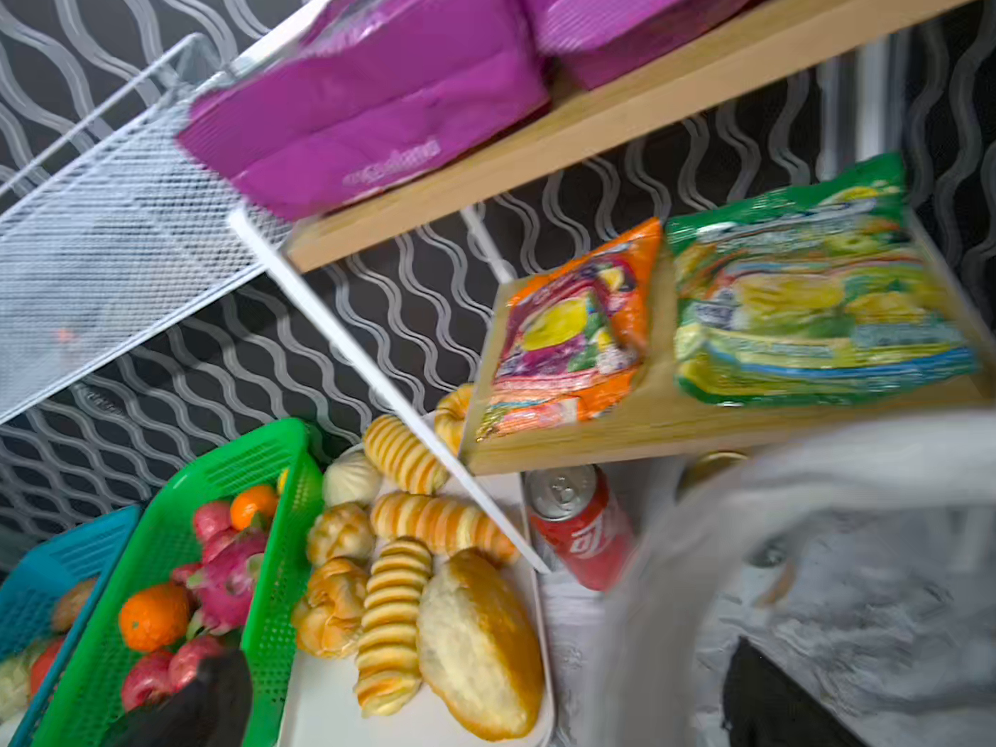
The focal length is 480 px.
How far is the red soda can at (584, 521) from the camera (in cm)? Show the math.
Real size ~ 5.7 cm
Edge pixels: (547, 542), (617, 503)
Size in pixels = sqrt((617 - 547)**2 + (542 - 503)**2) = 80 px
Depth = focal length * real size / size in pixels = 480 * 5.7 / 80 = 34.2 cm
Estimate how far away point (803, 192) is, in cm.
30.9
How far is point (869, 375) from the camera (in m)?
0.227
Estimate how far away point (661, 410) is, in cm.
28.7
